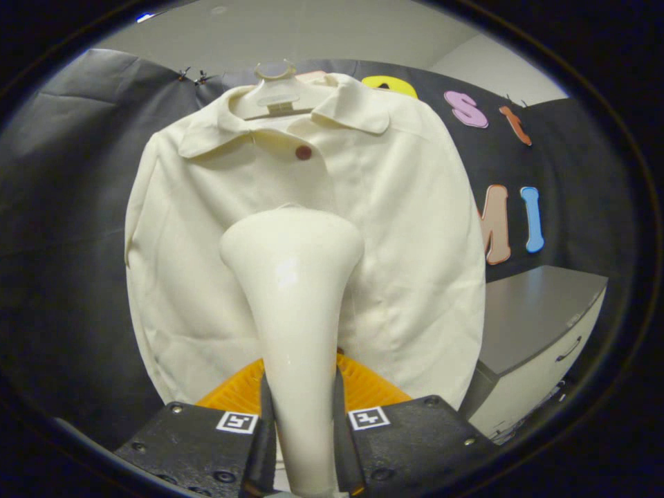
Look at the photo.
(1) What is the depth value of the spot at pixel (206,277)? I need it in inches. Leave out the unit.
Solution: 6.8
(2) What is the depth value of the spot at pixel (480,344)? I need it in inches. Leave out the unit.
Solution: 7.0
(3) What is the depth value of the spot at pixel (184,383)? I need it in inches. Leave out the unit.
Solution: 6.1
